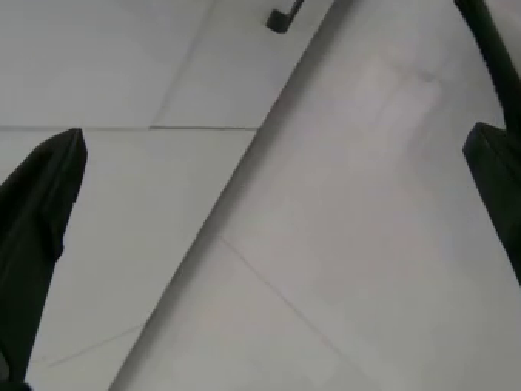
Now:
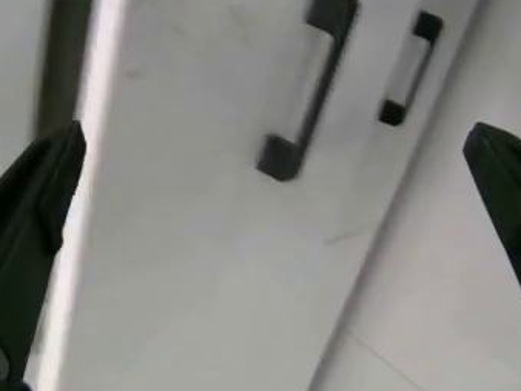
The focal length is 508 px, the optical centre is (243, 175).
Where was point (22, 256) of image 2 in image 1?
on the gripper
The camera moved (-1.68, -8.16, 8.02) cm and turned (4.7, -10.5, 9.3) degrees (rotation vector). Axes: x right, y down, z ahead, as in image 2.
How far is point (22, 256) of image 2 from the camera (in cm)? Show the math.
Same point in image 1: it moves with the camera, so can't triangulate
Depth ~ 9.1 cm
